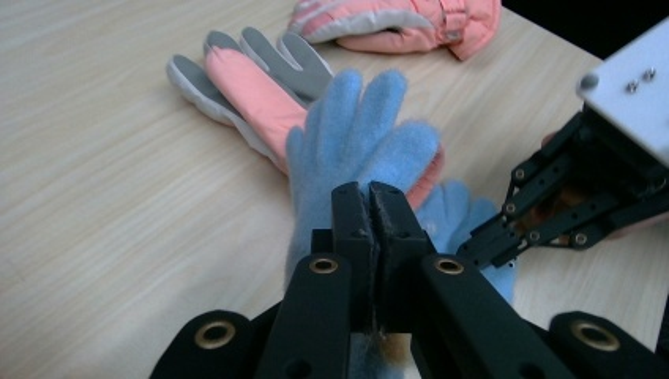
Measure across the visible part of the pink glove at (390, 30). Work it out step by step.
Actual span ~ 20.1 cm
Opposite edges: (289, 30), (496, 30)
Span in pixels = 496 - 289 = 207 px
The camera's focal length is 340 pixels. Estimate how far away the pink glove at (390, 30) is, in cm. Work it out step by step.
Depth = focal length * actual span / span in pixels = 340 * 20.1 / 207 = 33.0 cm
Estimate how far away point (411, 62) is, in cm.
34.6
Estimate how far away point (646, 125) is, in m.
0.146
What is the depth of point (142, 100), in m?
0.272
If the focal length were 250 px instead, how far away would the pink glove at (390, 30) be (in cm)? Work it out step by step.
Depth = focal length * actual span / span in pixels = 250 * 20.1 / 207 = 24.3 cm
